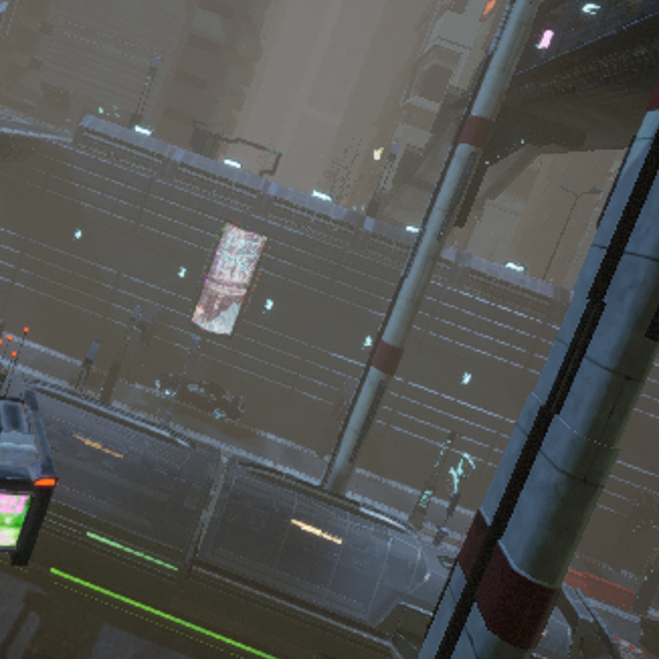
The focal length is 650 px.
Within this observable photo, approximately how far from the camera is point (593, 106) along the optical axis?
2084cm

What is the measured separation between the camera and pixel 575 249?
2577 inches

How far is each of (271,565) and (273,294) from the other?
1807 cm

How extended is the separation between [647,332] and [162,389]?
29796 millimetres

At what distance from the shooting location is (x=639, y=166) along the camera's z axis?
11617 mm

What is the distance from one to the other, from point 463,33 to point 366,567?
45.8 metres

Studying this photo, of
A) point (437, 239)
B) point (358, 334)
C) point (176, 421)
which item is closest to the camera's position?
point (437, 239)

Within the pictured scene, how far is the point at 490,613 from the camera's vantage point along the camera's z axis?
1197 cm

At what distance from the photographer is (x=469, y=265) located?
38913 mm

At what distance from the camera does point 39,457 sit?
33.5 feet

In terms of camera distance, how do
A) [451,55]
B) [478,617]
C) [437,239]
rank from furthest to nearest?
[451,55], [437,239], [478,617]

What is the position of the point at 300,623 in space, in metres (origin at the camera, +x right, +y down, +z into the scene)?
(-1.18, 9.27, 23.00)

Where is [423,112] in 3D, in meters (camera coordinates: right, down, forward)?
(8.10, -19.34, 56.11)

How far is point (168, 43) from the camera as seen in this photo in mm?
44124

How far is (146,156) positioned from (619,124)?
976 inches

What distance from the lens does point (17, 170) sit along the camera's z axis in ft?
116

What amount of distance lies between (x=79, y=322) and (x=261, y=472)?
799 inches

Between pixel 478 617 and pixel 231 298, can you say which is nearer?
pixel 478 617

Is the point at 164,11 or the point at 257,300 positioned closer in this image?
the point at 257,300

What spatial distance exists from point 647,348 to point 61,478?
2054cm

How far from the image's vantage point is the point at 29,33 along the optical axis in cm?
4587

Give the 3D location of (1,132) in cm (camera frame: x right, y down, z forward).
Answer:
(-1541, -920, 2748)

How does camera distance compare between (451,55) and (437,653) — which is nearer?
(437,653)
